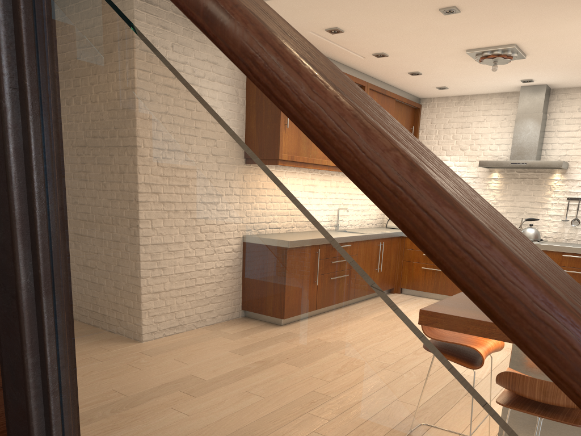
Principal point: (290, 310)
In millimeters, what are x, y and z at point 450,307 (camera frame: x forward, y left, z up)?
(2301, -743, 11)

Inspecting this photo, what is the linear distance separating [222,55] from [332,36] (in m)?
1.04

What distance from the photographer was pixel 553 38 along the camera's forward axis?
171 inches

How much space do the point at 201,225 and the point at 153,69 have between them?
6.9 inches

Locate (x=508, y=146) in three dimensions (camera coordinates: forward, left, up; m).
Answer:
(6.66, -2.94, 2.20)

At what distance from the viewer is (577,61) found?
197 inches

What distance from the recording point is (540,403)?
2.05 m

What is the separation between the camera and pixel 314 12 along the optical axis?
3.97 meters

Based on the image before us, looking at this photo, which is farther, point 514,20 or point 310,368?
point 514,20

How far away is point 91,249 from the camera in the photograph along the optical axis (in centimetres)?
65

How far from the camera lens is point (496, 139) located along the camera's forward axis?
674cm

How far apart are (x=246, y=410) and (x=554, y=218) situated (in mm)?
7029

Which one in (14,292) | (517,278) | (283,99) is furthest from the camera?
(14,292)

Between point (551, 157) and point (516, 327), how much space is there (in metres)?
7.16

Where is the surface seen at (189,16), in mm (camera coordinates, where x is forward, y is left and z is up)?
(423, 87, 252)

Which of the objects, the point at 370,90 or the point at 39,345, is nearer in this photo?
the point at 39,345

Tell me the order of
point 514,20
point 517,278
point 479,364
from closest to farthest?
1. point 517,278
2. point 479,364
3. point 514,20

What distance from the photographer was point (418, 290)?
283 inches

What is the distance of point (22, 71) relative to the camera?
0.65 meters

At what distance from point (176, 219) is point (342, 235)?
18.0 ft

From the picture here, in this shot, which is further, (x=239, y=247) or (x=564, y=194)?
(x=564, y=194)

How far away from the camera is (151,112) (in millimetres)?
541

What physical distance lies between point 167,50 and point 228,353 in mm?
4382
